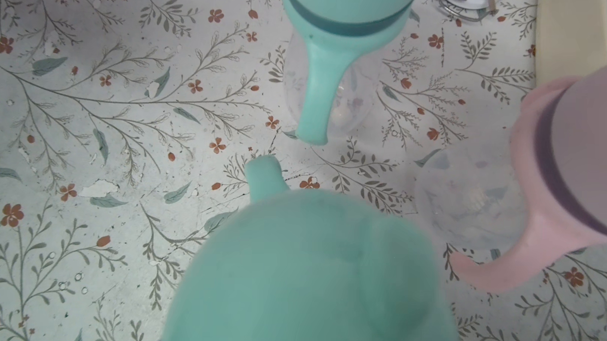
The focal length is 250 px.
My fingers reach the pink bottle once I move 11 centimetres right, 6 centimetres up and 3 centimetres forward.
